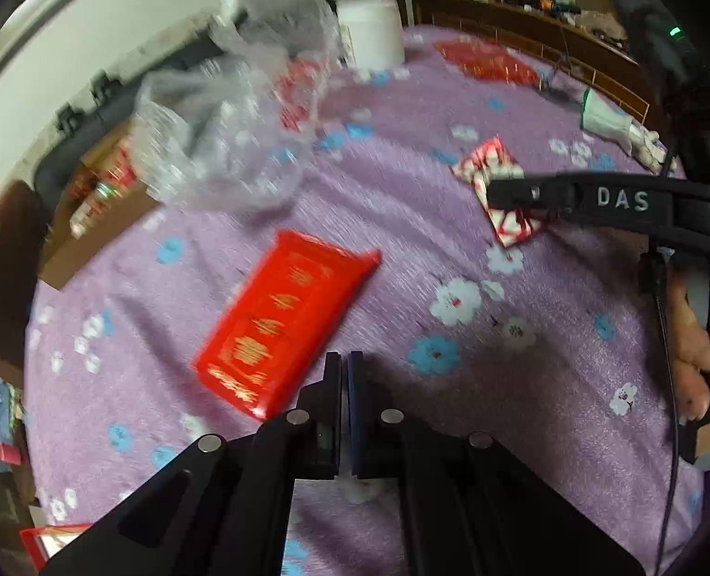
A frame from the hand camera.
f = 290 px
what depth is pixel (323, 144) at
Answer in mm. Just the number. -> 215
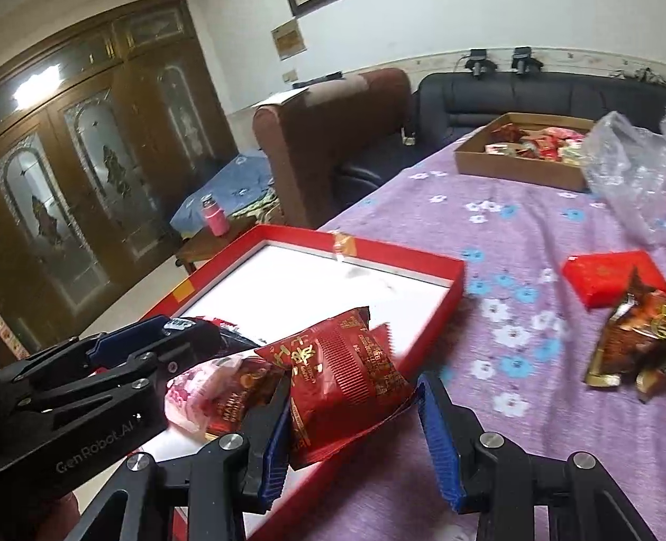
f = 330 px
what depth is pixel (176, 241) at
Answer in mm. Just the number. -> 2928
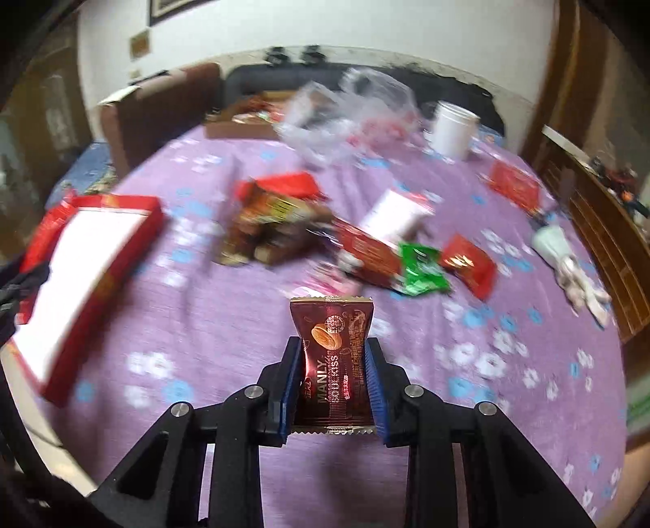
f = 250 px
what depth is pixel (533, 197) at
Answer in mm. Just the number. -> 336
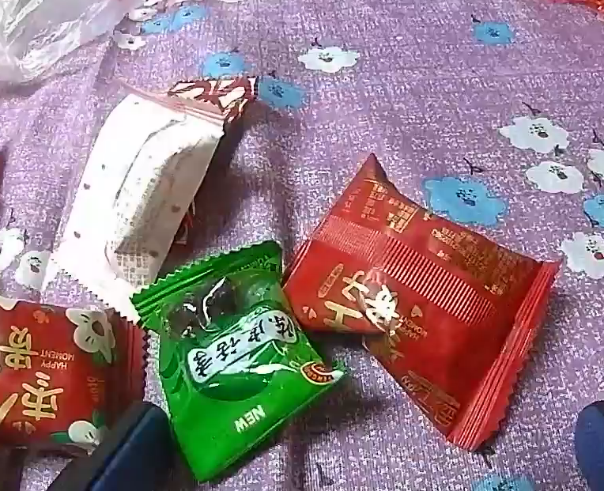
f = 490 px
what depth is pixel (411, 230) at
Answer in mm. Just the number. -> 108
